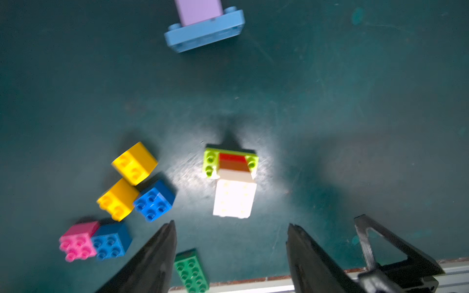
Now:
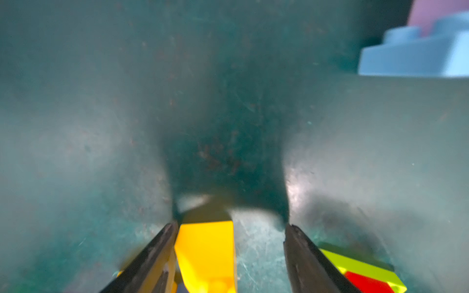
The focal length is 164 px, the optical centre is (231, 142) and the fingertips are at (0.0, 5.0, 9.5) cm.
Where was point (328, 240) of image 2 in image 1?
[212, 142]
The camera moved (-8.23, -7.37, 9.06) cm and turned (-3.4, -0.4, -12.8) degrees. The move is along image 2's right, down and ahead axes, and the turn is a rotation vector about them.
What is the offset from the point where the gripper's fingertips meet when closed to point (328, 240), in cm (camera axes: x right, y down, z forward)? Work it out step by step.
Same point in image 1: (212, 142)
Lens distortion: small
Without the rotation = (212, 142) rotated by (3.4, 0.4, 12.8) degrees = (215, 128)
Disparity in x = 215 - 328 = -113 px
Pixels from centre = 215 - 231 = -16 px
Depth = (focal length × move right - pixels from centre × move ahead) / disparity = (164 × (-8.23) - (-16) × 9.06) / (-113) = (-1349.72 - (-144.96)) / (-113) = -1204.76 / (-113) = 10.7 cm
Right of the camera ≈ 6.3 cm
Down from the camera ≈ 6.0 cm
From the fingertips = (right, down, depth) - fingertips = (6.3, 6.0, 10.7) - (0.0, 5.0, 9.5) = (6.3, 1.0, 1.2) cm
Between the fingers? no
